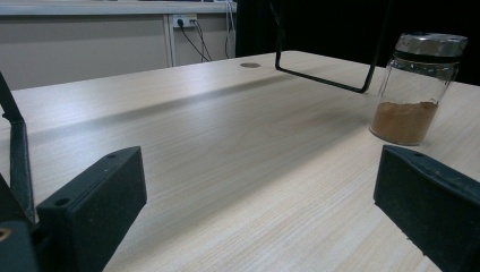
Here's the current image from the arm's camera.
longest dimension the jar near column 422, row 67

Estimated 10.9cm.

